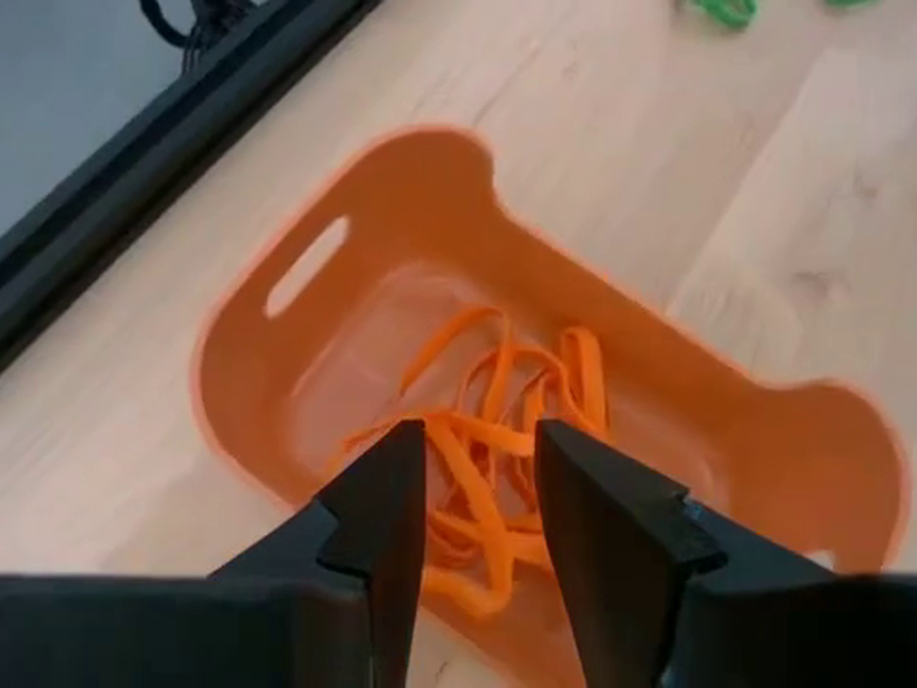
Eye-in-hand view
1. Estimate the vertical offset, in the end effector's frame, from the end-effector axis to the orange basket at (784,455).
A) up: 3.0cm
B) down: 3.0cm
B
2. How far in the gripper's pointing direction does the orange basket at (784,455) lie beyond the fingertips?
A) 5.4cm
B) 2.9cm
A
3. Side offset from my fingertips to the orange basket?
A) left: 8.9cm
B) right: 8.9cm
B
